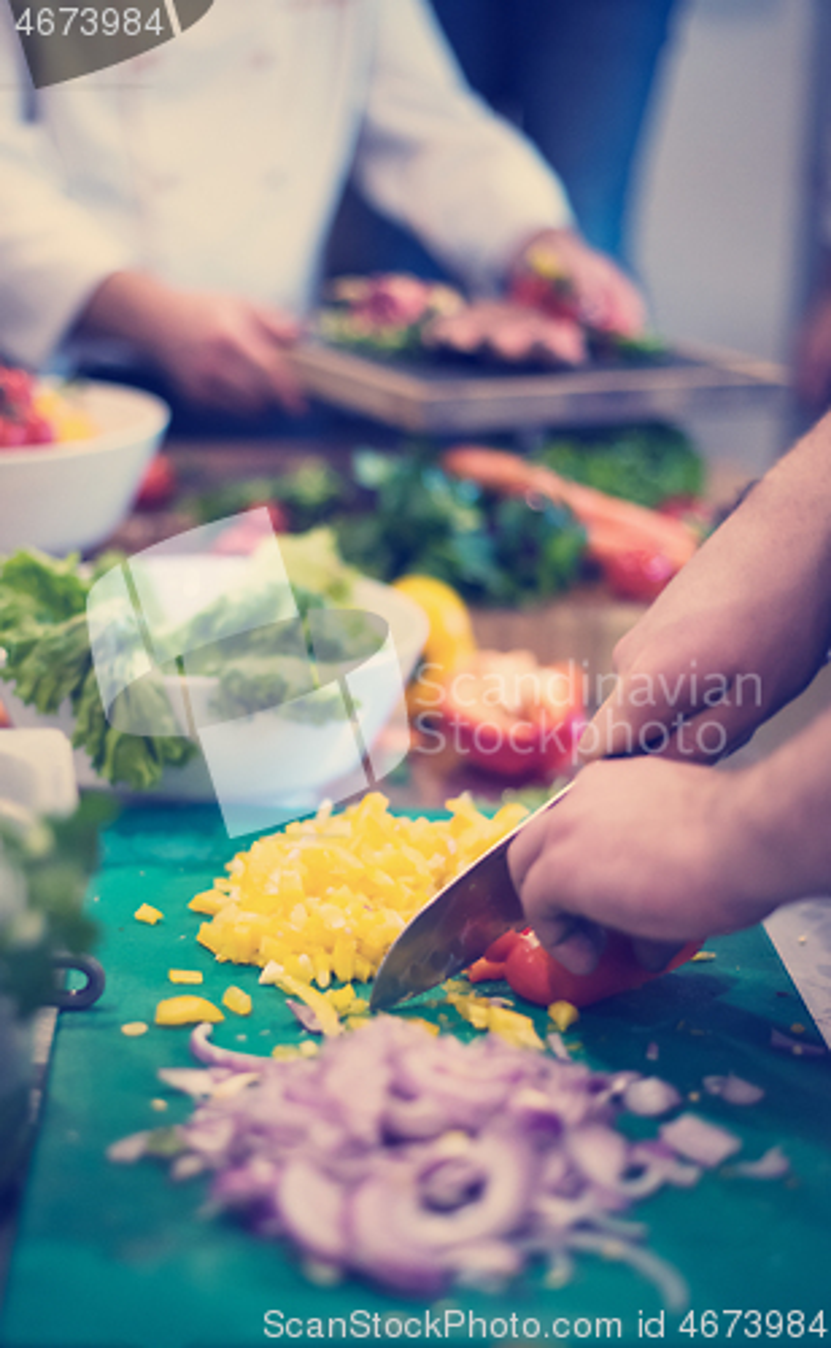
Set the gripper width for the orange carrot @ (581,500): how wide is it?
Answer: 4.2 cm
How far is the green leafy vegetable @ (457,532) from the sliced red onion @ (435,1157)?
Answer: 61.7 cm
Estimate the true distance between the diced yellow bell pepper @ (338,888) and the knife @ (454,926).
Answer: 6.1 cm
